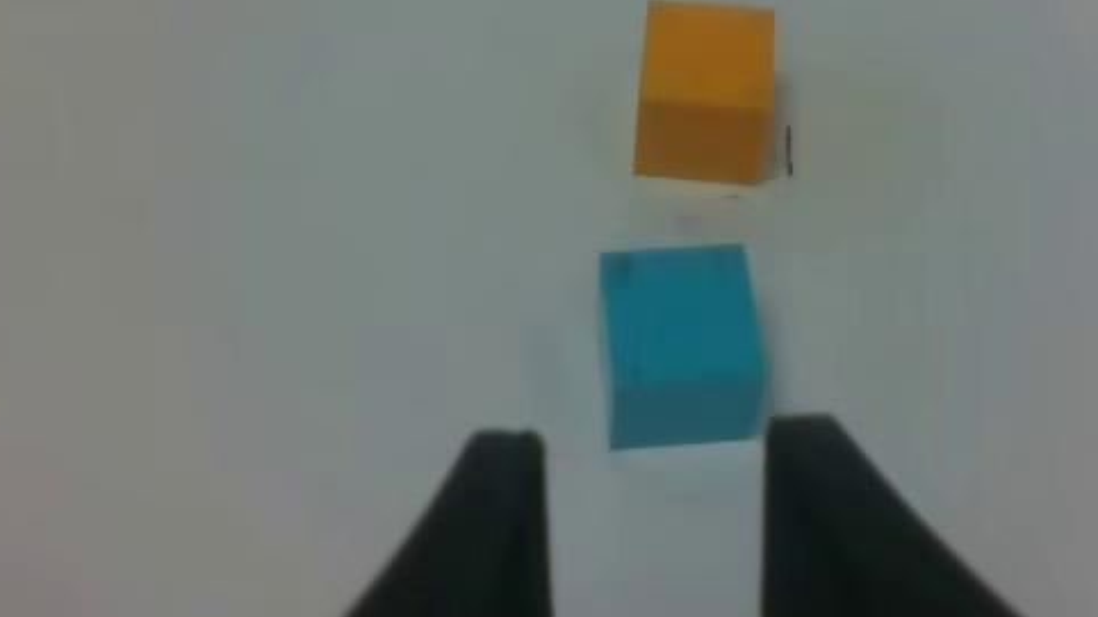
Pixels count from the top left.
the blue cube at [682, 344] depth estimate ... 357 millimetres
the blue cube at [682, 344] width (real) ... 41 millimetres
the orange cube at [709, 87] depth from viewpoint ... 405 millimetres
